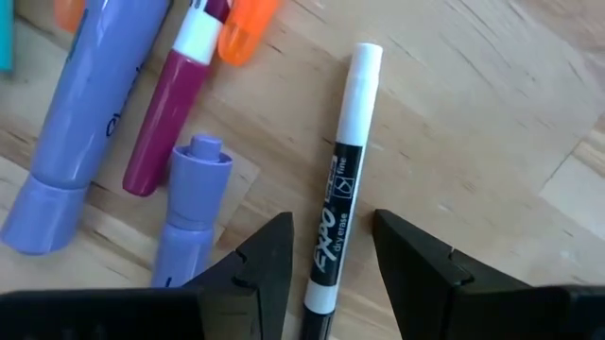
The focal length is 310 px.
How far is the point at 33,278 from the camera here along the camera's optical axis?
0.105 metres

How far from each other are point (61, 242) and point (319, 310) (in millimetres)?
85

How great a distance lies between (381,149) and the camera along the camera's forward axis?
9.7cm

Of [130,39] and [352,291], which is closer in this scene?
[130,39]

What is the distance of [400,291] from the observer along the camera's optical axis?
0.083 meters

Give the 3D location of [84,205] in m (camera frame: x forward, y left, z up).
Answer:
(0.099, 0.073, -0.011)

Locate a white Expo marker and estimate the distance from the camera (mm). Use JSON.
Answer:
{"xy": [342, 179], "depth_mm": 91}

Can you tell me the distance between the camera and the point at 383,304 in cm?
11.0

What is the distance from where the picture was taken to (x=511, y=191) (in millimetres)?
101

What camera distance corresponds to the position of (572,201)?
0.102m

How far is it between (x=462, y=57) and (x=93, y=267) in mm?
139

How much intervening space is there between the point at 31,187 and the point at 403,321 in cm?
10.9

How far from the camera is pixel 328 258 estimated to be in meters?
0.097

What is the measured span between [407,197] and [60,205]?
10.7 cm

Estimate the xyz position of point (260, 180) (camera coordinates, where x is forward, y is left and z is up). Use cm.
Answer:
(9.9, 1.5, -0.3)

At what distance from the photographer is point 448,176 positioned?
0.099 meters
